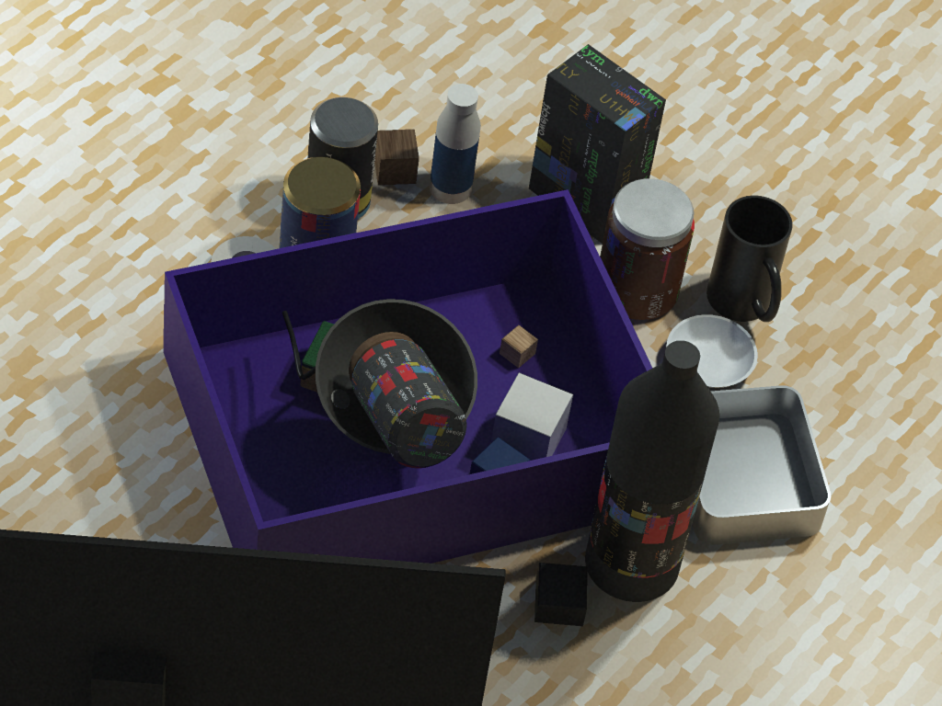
The z-distance from the camera to the jar near x=648, y=245 is 2.8 m.
In camera coordinates, the tray near x=762, y=471 has a depth of 2.8 m.
The spot at x=448, y=554 lies at roughly 2.7 m from the camera.
Between the spot at x=12, y=435 and the spot at x=428, y=668, the one lying at greater depth is the spot at x=12, y=435.
distance from the spot at x=428, y=668 to the tray near x=762, y=471 is roughly 0.6 m
The estimated depth of the cube near x=533, y=417 from the camera is 2.7 m.
